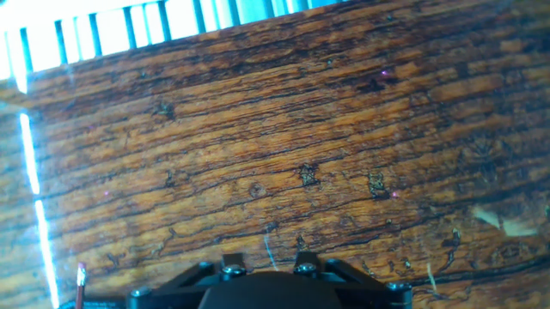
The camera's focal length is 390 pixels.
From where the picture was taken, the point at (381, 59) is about 440 millimeters away.
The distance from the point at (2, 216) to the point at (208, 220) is 228 millimeters.
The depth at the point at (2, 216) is 431 millimeters.
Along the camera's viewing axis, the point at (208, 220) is 431 millimeters out.
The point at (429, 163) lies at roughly 433 millimeters from the camera.
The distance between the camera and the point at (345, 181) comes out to 432 millimeters.
